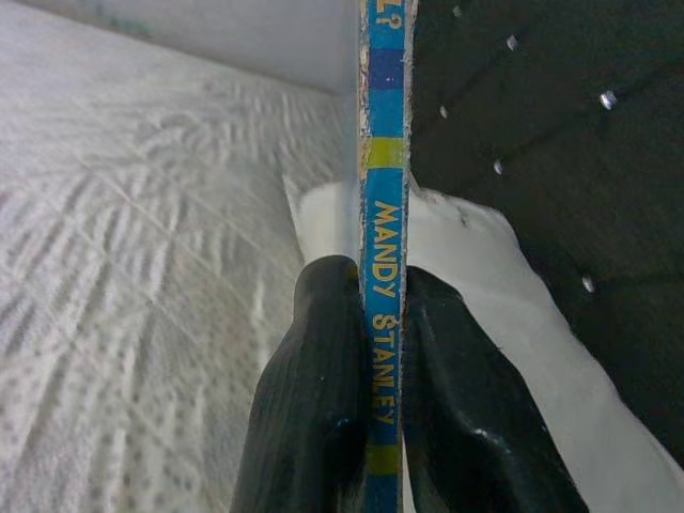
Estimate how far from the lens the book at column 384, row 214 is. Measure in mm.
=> Depth: 78 mm.
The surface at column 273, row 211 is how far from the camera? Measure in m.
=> Maybe 0.771 m.
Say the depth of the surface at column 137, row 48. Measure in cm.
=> 109.8 cm or so.
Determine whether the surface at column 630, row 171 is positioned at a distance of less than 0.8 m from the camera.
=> yes
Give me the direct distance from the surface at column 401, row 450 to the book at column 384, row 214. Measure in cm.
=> 4.4 cm or so.
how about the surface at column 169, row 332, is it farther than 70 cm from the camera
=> no
